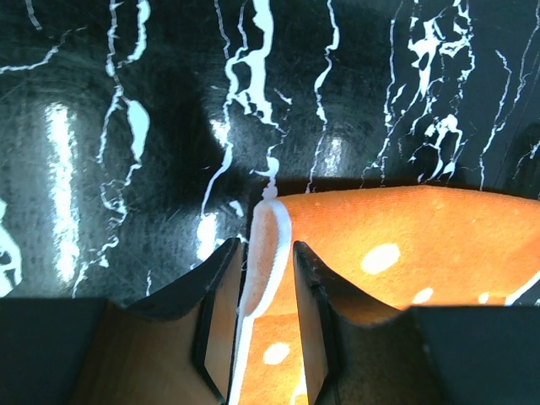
Test item: indicate whether the orange fox towel @ (426, 245) is located left or right of the gripper. right
What's the forward offset of the orange fox towel @ (426, 245) from the fingertips along the tool axis? (Unit: centimeters) Number only. 4.1
